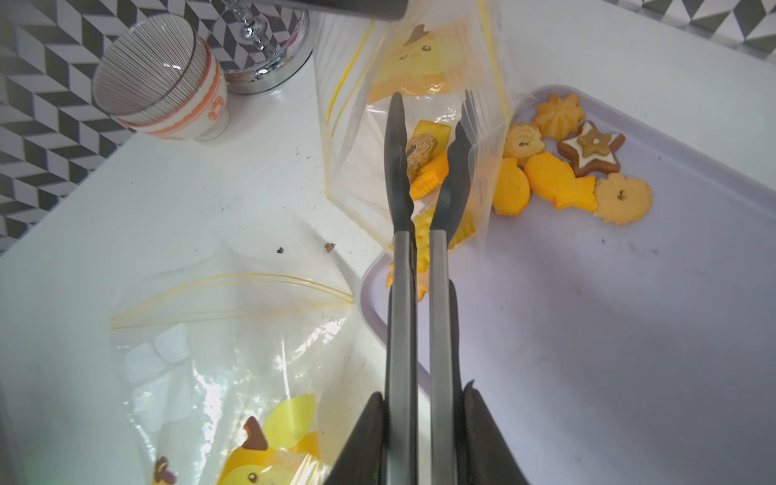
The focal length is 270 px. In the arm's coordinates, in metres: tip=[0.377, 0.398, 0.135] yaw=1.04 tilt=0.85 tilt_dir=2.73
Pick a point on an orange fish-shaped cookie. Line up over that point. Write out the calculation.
Orange fish-shaped cookie: at (567, 190)
Where the gripper would land: (401, 404)
Gap right in the picture ≈ 0.118 m
Gap up in the picture ≈ 0.132 m
Picture right, in the arm's axes = (cos(yaw), sin(yaw)) = (cos(1.04), sin(1.04)) = (0.506, 0.862)
Picture up, in the arm's axes = (-sin(yaw), cos(yaw)) = (-0.862, 0.506)
Move = gap right × picture right + gap up × picture up = 0.118 × (0.506, 0.862) + 0.132 × (-0.862, 0.506) = (-0.054, 0.169) m
Goal = tip + move = (0.377, 0.398) + (-0.054, 0.169) = (0.323, 0.567) m
Distance to move = √((-0.054)² + 0.169²) = 0.177 m
Lined up before the move (within 0.02 m)? 0.177 ≥ 0.02, so no
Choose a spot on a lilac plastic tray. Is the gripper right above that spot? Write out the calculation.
Lilac plastic tray: at (618, 325)
Where the gripper would land: (401, 404)
Gap right in the picture ≈ 0.139 m
Gap up in the picture ≈ 0.038 m
Picture right, in the arm's axes = (cos(yaw), sin(yaw)) = (cos(1.04), sin(1.04)) = (0.506, 0.862)
Picture up, in the arm's axes = (-sin(yaw), cos(yaw)) = (-0.862, 0.506)
Move = gap right × picture right + gap up × picture up = 0.139 × (0.506, 0.862) + 0.038 × (-0.862, 0.506) = (0.038, 0.139) m
Goal = tip + move = (0.377, 0.398) + (0.038, 0.139) = (0.415, 0.537) m
Distance to move = √(0.038² + 0.139²) = 0.144 m
Lined up (within 0.02 m)? 0.144 ≥ 0.02, so no
